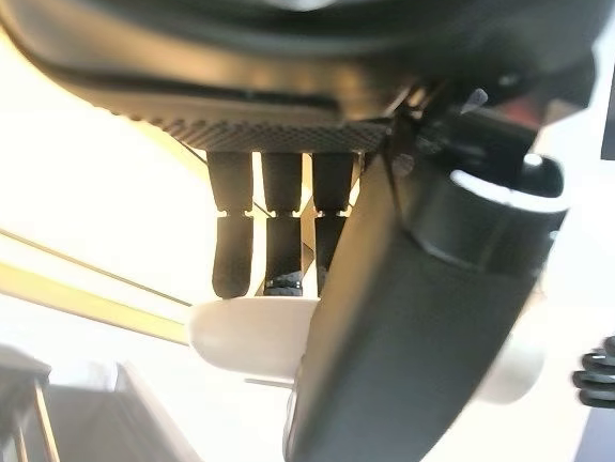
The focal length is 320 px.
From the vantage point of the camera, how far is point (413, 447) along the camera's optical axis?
2.23 inches

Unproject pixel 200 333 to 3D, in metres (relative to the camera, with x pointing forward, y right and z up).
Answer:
(0.103, -0.034, -0.032)

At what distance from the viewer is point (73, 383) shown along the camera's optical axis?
0.377 metres

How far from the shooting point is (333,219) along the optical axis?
137 millimetres

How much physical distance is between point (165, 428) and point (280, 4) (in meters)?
0.412

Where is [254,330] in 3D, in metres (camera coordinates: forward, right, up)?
(0.095, -0.016, -0.029)

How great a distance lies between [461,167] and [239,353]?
0.080 metres

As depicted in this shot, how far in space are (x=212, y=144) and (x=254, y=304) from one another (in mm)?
46

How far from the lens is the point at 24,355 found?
0.354 metres

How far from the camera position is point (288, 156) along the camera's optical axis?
0.127m

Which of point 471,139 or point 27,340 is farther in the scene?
point 27,340

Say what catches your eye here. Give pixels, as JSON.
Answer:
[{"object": "plate", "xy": [245, 341]}]

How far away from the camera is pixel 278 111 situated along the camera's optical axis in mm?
55

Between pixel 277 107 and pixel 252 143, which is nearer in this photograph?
pixel 277 107

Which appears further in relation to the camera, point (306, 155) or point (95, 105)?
point (306, 155)

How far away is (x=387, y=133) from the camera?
0.059 m

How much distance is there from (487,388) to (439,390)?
0.049m

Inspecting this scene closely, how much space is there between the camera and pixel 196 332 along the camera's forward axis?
0.104 m
